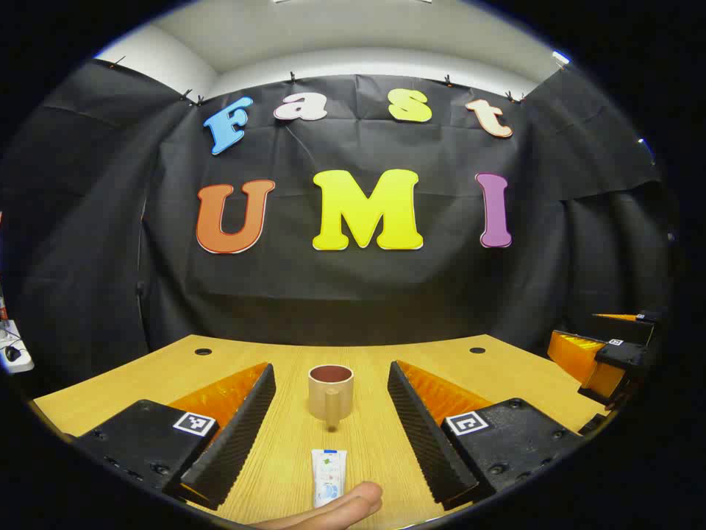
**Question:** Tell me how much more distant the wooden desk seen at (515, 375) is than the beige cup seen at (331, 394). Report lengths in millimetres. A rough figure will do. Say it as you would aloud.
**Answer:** One hundred nine millimetres.

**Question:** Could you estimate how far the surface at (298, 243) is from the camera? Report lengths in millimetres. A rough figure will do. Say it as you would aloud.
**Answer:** Six hundred seventy-one millimetres.

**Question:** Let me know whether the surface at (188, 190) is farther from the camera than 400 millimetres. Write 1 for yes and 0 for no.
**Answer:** 1

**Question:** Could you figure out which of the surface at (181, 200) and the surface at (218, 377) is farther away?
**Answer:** The surface at (181, 200).

